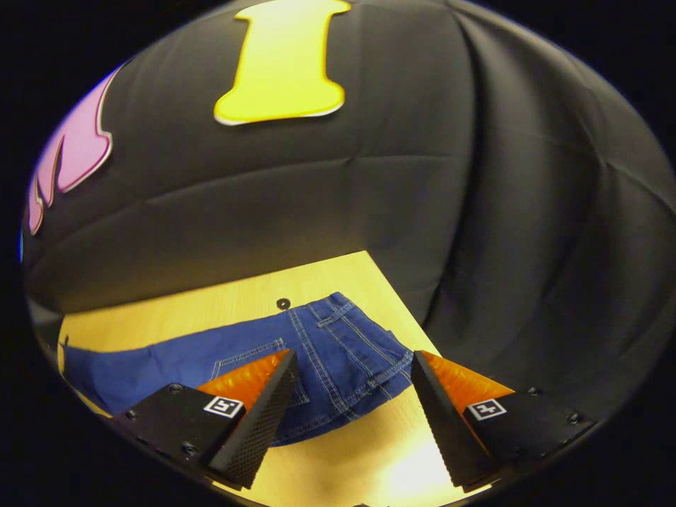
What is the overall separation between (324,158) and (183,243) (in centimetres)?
26.3

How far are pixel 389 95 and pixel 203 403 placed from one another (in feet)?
1.41

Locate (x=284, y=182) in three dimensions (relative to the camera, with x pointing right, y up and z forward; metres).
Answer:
(-0.079, 0.116, 0.307)

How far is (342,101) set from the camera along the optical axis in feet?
0.82

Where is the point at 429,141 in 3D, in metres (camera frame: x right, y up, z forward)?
(0.170, 0.244, 0.353)

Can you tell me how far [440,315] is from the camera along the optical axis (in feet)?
2.17

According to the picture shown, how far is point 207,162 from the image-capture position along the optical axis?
237 millimetres

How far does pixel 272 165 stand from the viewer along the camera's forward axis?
0.921 feet

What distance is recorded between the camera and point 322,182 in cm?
33.2

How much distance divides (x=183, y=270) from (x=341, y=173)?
0.33 m

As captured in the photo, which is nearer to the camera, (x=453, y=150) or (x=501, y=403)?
(x=501, y=403)

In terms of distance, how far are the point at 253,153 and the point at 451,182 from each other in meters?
0.41

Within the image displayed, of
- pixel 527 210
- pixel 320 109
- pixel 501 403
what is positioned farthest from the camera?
pixel 527 210

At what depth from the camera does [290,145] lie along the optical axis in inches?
10.67

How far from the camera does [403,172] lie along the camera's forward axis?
0.38m

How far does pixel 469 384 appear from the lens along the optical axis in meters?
0.08

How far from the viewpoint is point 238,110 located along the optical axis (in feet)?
0.68

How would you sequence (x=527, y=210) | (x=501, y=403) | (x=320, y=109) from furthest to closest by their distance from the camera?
1. (x=527, y=210)
2. (x=320, y=109)
3. (x=501, y=403)

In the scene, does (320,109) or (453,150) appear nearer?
(320,109)

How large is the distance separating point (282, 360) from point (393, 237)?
409 mm

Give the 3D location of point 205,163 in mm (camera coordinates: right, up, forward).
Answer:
(-174, 133, 237)

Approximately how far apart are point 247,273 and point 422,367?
0.36m
